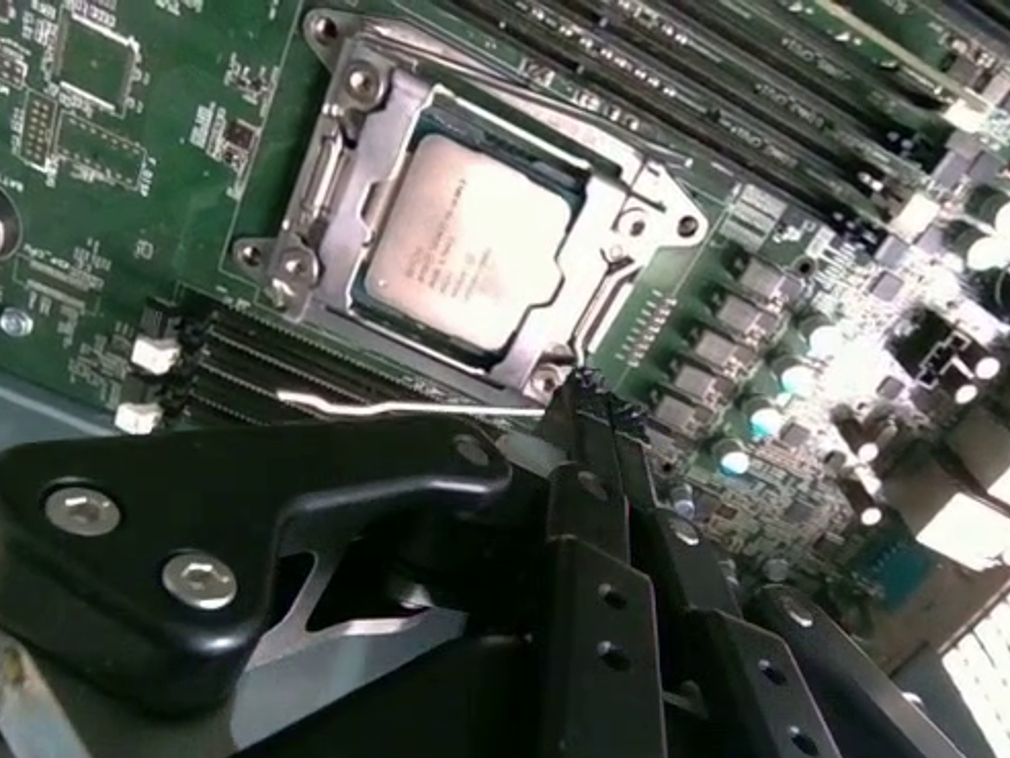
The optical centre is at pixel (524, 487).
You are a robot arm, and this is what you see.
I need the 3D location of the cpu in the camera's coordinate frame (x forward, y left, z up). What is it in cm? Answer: [19.3, 1.3, 6.2]
